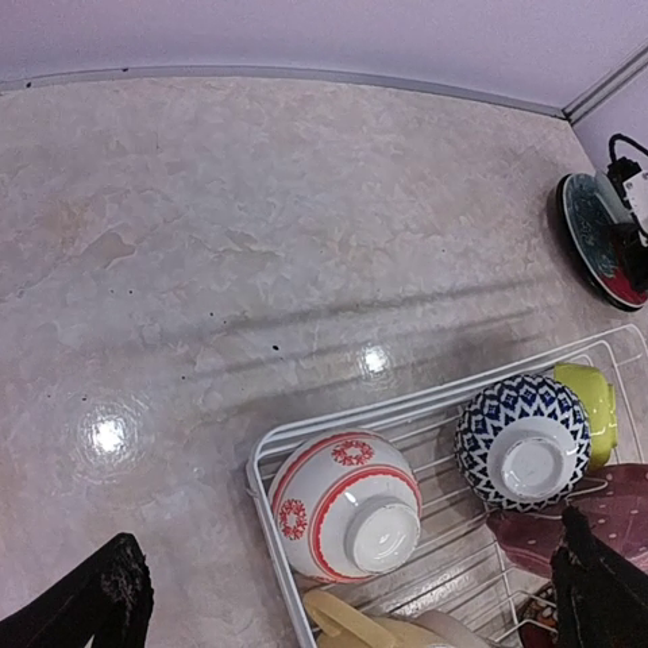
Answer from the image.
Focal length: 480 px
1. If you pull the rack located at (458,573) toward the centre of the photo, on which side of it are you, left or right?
left
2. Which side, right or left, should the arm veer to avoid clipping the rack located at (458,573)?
left
